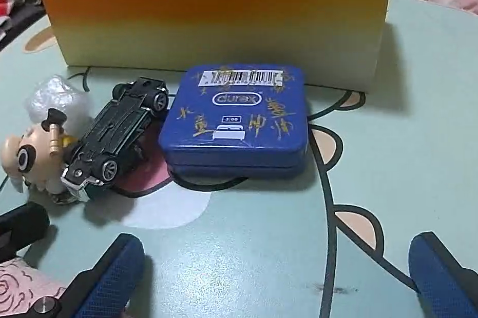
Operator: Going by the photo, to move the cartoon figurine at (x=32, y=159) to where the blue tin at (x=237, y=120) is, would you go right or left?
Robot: Right
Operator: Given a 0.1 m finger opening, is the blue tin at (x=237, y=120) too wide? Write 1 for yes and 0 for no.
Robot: 0
